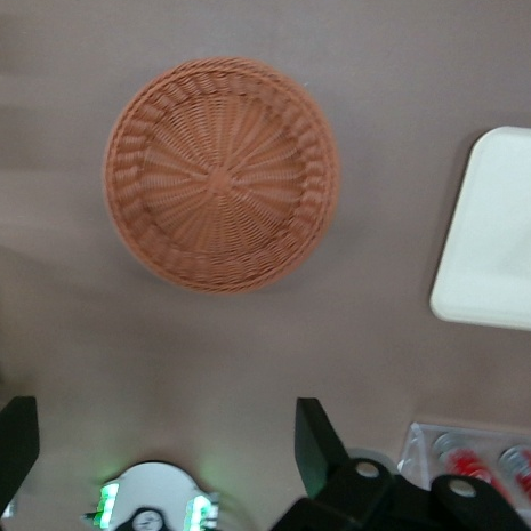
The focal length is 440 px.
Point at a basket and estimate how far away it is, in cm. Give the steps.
Position in the image: (220, 175)
Edge pixels: (104, 175), (339, 175)
Span in the image = 339 - 104 = 235 px
Actual span: about 29.2 cm
Distance = focal length * actual span / span in the image = 440 * 29.2 / 235 = 54.7 cm
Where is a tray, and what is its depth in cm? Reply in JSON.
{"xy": [509, 234], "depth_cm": 59.5}
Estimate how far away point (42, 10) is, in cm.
55.7
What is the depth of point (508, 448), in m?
0.693
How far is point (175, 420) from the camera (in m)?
0.736
